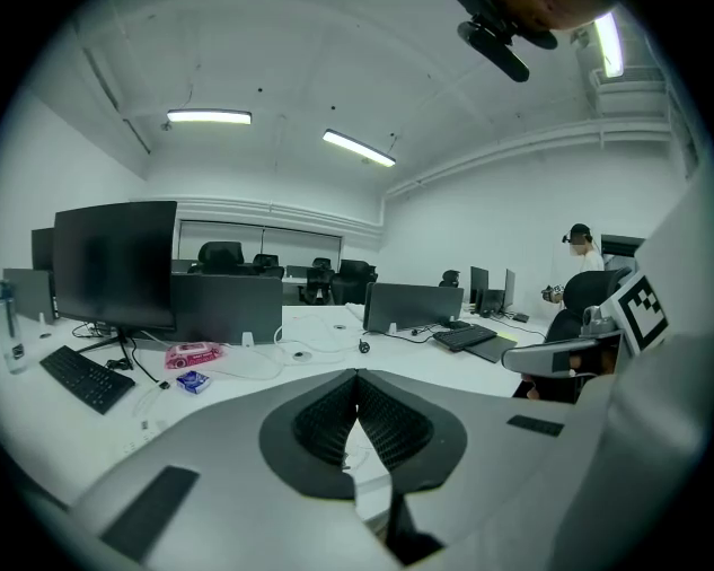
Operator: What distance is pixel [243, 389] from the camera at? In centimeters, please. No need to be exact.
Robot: The depth is 33 centimeters.
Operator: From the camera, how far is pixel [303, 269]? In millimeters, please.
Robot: Depth: 3453 millimeters.
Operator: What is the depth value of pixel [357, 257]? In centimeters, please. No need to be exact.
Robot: 420 centimeters, roughly.
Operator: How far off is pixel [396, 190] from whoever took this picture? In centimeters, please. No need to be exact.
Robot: About 343 centimeters from the camera.
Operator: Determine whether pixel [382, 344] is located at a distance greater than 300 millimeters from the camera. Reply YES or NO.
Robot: YES
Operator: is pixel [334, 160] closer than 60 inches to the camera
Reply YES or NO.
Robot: NO
